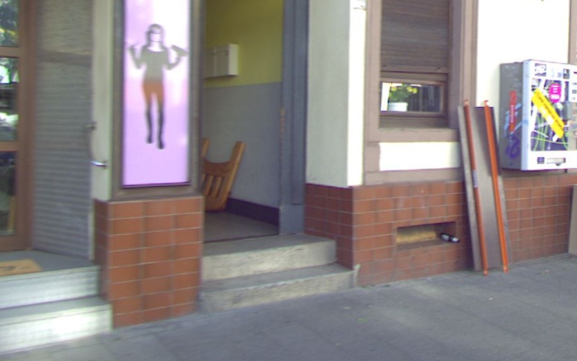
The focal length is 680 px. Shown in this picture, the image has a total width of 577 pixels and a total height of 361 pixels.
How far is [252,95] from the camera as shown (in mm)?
7378

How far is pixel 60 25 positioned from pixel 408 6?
111 inches

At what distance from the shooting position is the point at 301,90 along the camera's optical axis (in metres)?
6.15

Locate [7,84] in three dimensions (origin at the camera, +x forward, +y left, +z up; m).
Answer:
(5.52, 2.05, 0.70)

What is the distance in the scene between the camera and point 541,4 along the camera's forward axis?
6.69 metres

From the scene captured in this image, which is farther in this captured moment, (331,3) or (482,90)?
(482,90)

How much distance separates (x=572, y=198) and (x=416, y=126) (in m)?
2.24

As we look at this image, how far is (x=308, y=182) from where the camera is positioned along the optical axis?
621 centimetres

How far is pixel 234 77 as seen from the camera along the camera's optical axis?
7.80 meters

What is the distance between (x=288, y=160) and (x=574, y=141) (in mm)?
2870

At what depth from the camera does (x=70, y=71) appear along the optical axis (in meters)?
5.20

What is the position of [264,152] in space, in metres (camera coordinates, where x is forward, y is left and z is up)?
(7.18, 0.23, 0.28)

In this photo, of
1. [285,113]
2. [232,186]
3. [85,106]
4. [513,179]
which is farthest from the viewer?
[232,186]

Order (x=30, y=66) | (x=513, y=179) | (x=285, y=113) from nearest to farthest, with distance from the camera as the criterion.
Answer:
(x=30, y=66) → (x=285, y=113) → (x=513, y=179)

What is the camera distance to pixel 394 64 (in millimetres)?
5980

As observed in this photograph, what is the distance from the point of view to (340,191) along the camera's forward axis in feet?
18.9

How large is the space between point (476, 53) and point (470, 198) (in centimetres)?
133

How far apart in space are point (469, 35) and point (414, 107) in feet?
2.86

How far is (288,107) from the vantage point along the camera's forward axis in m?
6.12

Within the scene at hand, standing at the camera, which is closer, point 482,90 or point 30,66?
point 30,66

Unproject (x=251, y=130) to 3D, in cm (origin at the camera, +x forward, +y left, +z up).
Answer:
(742, 37, 52)

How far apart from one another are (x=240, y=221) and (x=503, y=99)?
2.88m

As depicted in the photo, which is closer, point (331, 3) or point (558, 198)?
point (331, 3)
